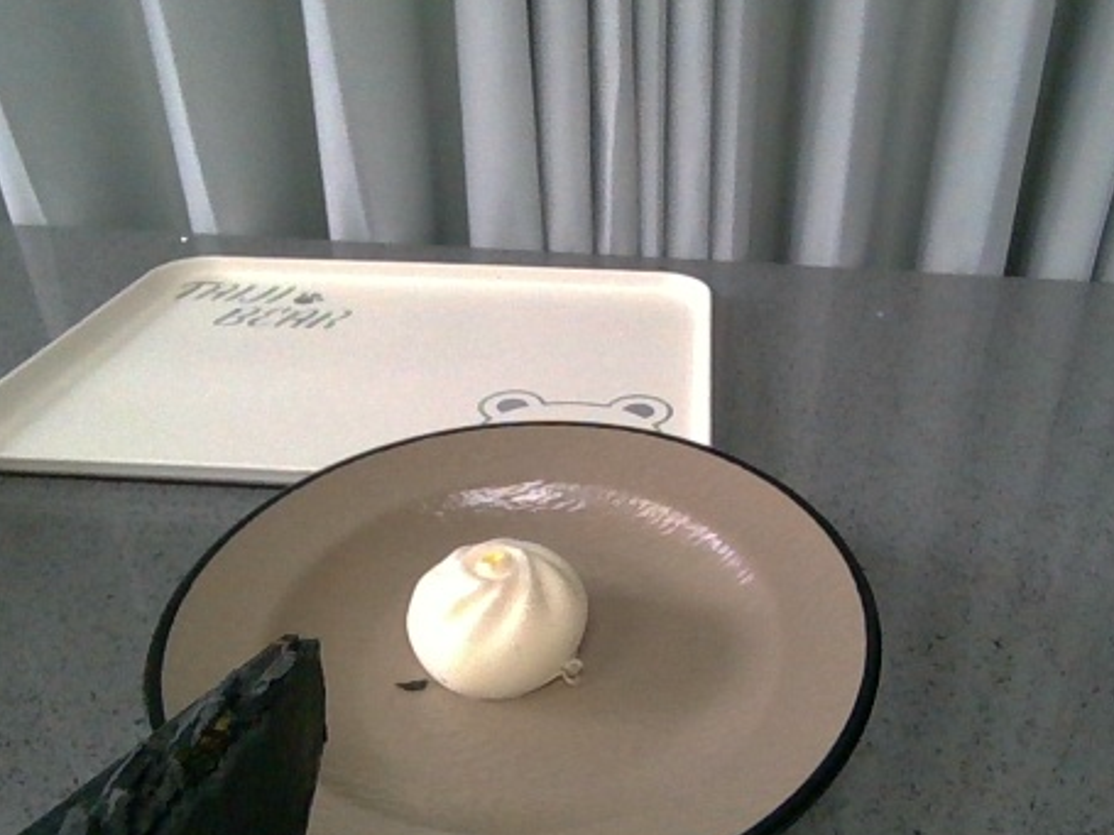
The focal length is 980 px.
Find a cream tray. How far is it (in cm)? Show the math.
Pixel: (204, 375)
Opposite edges: (11, 370), (711, 370)
Size in the image = 711 - 11 = 700 px
Actual size ≈ 37.9 cm
Depth = focal length × actual size / size in the image = 980 × 37.9 / 700 = 53.1 cm
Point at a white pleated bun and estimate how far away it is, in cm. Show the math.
Pixel: (498, 618)
Opposite edges: (407, 619), (586, 619)
Size in the image = 586 - 407 = 179 px
Actual size ≈ 5.6 cm
Depth = focal length × actual size / size in the image = 980 × 5.6 / 179 = 30.7 cm
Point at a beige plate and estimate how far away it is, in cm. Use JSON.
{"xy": [743, 632], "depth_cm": 32.6}
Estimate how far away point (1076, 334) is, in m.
0.613
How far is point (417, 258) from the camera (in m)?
0.721
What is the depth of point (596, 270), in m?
0.657
